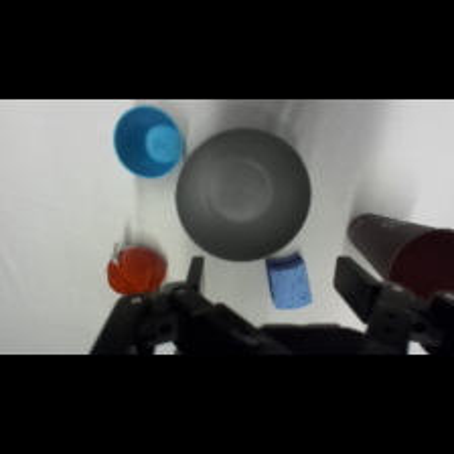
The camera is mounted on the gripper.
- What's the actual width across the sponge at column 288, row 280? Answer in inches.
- 2.2 inches
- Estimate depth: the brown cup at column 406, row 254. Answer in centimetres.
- 33.6 centimetres
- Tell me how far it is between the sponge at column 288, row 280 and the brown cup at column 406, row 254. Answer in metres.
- 0.163 metres
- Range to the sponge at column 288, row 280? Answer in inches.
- 14.9 inches
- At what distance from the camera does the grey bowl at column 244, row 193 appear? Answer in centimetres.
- 37.9 centimetres
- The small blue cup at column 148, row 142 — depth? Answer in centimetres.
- 36.2 centimetres
